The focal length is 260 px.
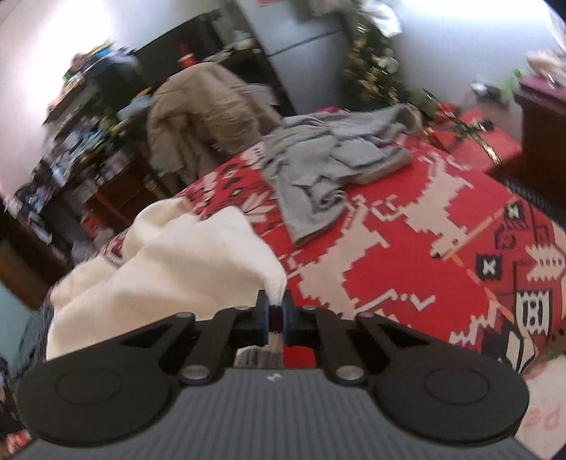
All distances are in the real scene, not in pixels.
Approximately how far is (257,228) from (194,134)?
0.93 metres

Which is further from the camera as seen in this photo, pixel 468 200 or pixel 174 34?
pixel 174 34

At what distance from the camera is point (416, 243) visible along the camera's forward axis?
196 mm

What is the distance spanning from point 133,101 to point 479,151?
5.557 feet

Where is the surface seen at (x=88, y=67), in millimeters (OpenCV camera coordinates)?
(-1260, -1125, 1184)

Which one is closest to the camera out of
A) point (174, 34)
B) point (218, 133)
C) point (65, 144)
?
point (218, 133)

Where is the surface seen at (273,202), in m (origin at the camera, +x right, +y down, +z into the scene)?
(0.001, -0.037, 0.340)

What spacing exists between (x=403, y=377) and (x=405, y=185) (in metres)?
0.24

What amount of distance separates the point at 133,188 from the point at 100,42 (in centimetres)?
116.8

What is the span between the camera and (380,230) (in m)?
0.23

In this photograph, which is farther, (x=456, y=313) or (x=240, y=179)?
(x=240, y=179)

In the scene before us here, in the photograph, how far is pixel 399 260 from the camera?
7.63 inches

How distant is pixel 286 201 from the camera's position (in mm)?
313

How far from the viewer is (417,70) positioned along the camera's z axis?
94.9 cm

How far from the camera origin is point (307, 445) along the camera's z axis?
0.110 ft

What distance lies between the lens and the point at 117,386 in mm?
43

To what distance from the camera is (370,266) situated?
204mm

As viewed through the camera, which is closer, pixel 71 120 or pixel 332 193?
pixel 332 193

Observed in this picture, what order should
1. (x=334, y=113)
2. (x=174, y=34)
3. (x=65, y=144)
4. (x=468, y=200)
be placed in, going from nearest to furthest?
1. (x=468, y=200)
2. (x=334, y=113)
3. (x=174, y=34)
4. (x=65, y=144)

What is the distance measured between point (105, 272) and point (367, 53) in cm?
141.9

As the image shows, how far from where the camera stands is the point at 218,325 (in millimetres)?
79

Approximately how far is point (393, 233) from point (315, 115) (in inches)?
10.93

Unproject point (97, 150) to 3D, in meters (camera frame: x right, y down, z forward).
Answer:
(-1.212, -0.559, 1.448)
